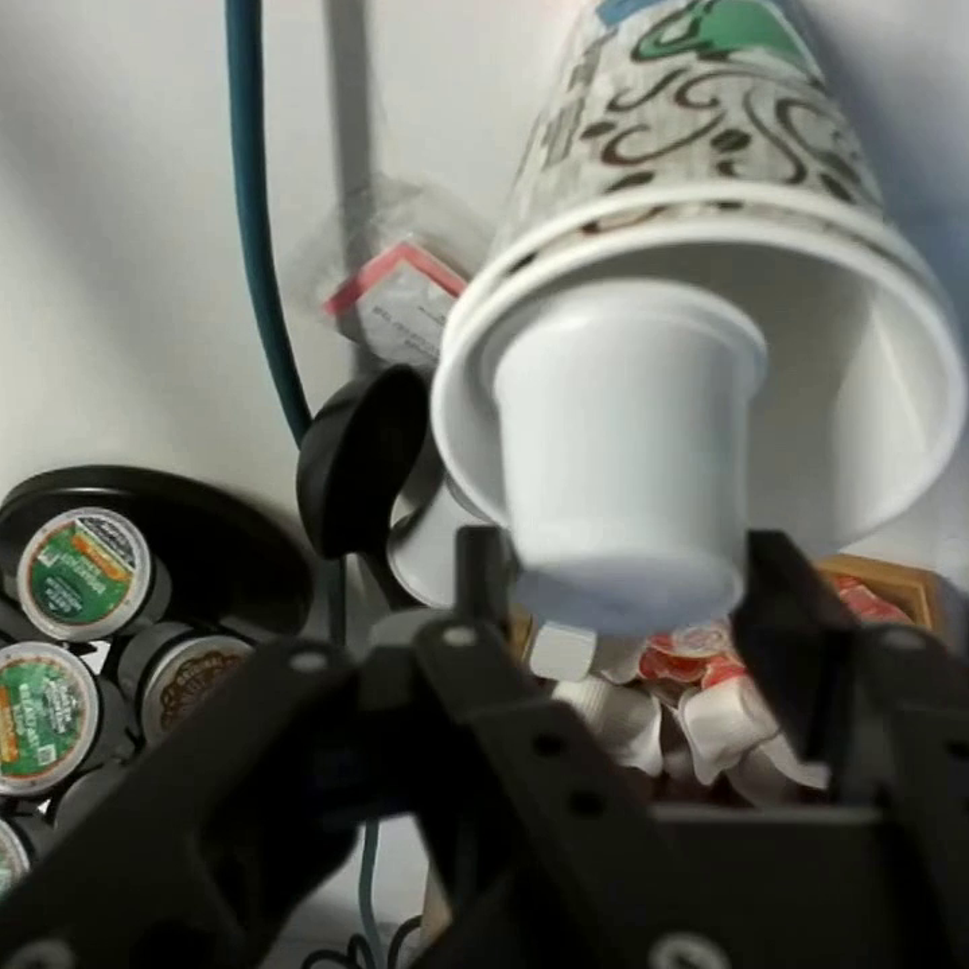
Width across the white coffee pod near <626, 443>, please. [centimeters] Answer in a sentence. For the white coffee pod near <626, 443>, the width is 4.0 centimeters.
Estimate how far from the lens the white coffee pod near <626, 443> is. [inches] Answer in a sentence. The white coffee pod near <626, 443> lies at roughly 5.9 inches from the camera.
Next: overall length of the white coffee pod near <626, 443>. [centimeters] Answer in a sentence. The true length of the white coffee pod near <626, 443>, not its pixel size, is 5.8 centimeters.
